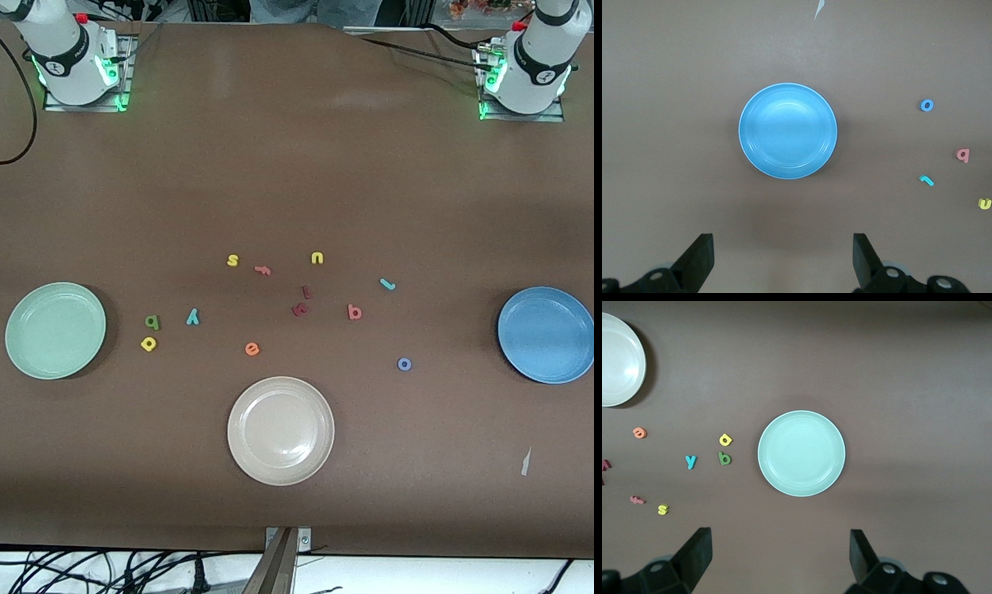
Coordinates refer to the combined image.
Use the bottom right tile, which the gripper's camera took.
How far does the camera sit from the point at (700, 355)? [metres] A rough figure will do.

approximately 0.54 m

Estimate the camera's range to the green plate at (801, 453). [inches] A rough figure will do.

approximately 22 in

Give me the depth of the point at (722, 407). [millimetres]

approximately 551 mm

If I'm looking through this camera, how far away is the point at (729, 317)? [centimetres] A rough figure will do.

approximately 52 cm

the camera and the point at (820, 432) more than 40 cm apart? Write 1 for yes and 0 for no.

1

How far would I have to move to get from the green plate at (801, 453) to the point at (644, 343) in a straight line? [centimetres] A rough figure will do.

approximately 44 cm

